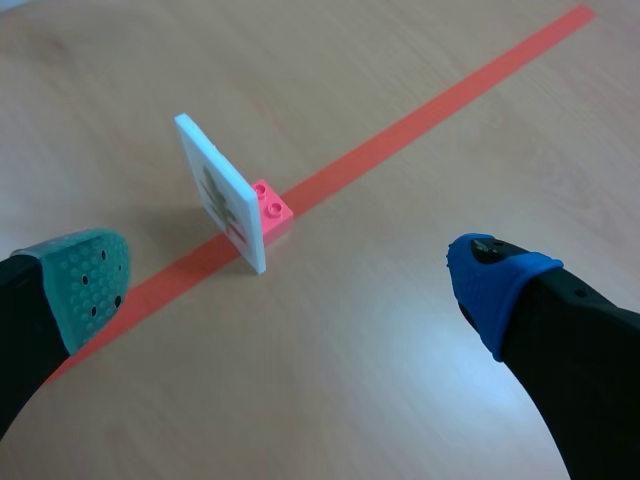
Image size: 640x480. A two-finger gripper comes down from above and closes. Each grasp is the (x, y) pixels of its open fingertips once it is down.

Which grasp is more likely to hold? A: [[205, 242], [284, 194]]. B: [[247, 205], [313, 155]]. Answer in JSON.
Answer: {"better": "A", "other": "finger_hits_object"}

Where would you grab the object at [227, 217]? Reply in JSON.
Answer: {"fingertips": [[174, 147], [276, 237]]}

